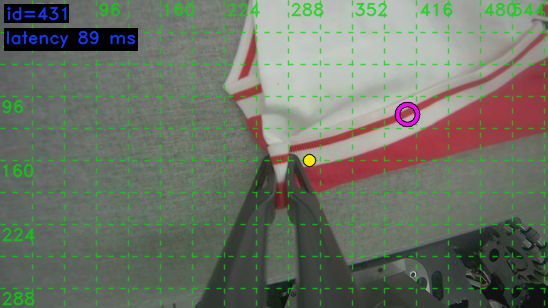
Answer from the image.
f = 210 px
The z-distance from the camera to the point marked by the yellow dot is 10.4 centimetres.
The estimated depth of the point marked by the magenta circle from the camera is 10.5 centimetres.
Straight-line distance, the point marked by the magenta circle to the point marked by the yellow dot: 5.5 centimetres.
